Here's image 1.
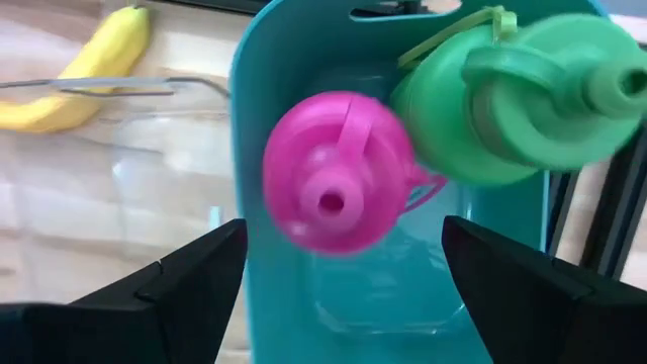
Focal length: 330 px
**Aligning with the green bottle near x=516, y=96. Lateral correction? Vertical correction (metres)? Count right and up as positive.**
0.051, 0.044

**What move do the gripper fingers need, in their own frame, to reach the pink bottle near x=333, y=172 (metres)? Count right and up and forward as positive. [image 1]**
-0.007, 0.018, 0.012

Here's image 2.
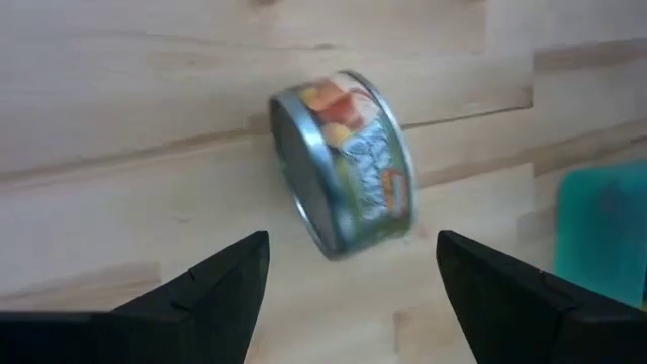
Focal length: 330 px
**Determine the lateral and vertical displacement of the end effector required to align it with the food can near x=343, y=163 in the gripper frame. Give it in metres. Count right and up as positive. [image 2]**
-0.004, 0.022

